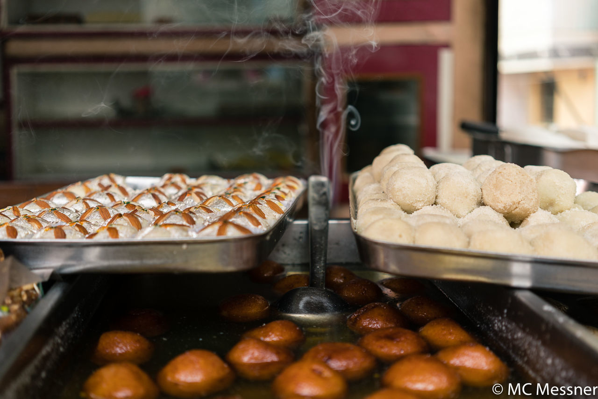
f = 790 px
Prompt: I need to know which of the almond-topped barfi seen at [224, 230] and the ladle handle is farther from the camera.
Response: the ladle handle

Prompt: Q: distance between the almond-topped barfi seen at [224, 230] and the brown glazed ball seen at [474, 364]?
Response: 24.4 centimetres

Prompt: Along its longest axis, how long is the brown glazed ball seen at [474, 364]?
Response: 5.9 centimetres

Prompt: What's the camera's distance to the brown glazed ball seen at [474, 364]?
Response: 64.7 centimetres

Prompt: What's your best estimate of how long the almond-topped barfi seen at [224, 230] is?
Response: 4.8 centimetres

